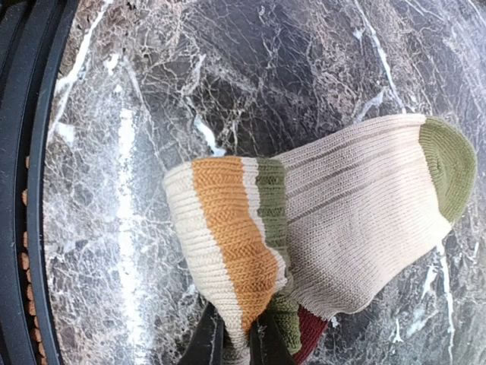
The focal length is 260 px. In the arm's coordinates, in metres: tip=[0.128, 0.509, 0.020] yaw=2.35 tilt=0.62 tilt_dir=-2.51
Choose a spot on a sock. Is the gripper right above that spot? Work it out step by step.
Sock: pixel (377, 192)
Where the gripper would land: (236, 314)
Gap right in the image ≈ 0.068 m
Gap up in the image ≈ 0.050 m
Image right, in the arm's axes = (cos(yaw), sin(yaw)) = (cos(2.35), sin(2.35)) = (-0.703, 0.711)
Image up, in the arm's axes = (-sin(yaw), cos(yaw)) = (-0.711, -0.703)
Move = gap right * image right + gap up * image up = 0.068 * (-0.703, 0.711) + 0.050 * (-0.711, -0.703) = (-0.083, 0.013) m
Target = tip + move = (0.128, 0.509) + (-0.083, 0.013) = (0.045, 0.522) m
Length of the move = sqrt((-0.083)^2 + 0.013^2) = 0.084 m
Lined up (within 0.02 m)? 0.084 >= 0.02, so no
